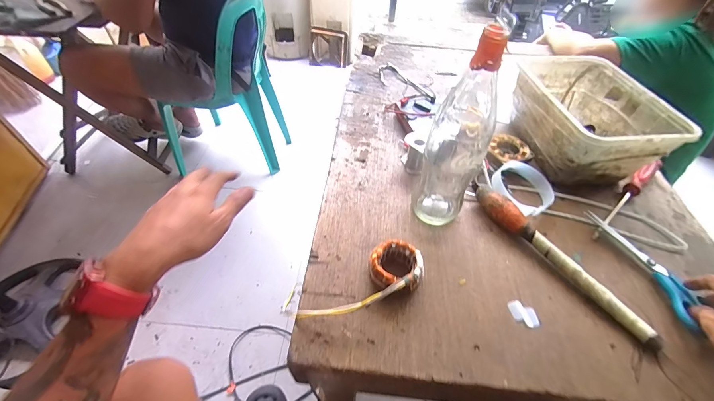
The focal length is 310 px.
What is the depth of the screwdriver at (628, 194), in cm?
52.8
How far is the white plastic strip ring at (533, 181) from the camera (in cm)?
53.5
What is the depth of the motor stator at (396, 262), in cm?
42.7
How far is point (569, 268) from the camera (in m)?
0.435
